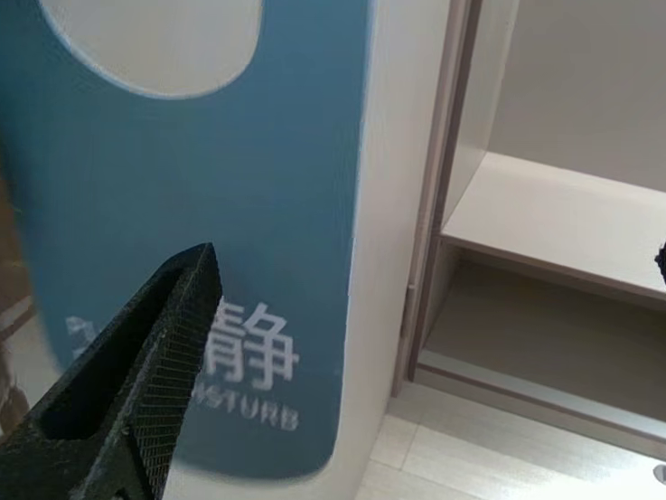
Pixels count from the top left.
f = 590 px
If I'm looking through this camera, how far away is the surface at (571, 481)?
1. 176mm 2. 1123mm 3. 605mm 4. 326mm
2
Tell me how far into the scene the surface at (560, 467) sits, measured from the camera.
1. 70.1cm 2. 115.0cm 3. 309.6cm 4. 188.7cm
2
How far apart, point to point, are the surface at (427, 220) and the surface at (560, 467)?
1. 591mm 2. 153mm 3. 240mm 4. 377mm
1
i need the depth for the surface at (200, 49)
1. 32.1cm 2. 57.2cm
1
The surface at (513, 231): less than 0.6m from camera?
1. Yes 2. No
2
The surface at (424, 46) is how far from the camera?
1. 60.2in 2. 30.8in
2
